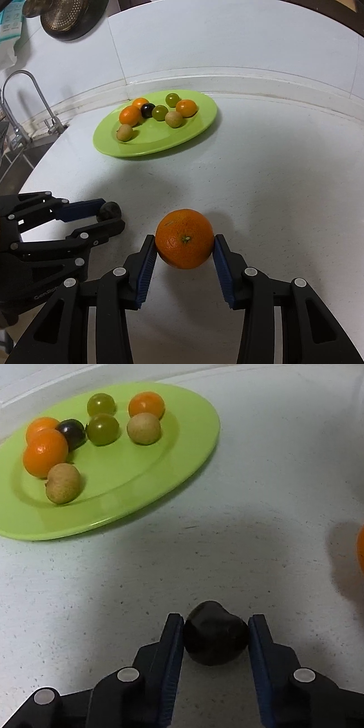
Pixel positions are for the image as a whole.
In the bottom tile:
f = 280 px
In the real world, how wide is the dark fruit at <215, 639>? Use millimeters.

27

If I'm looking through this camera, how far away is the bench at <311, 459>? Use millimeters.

209

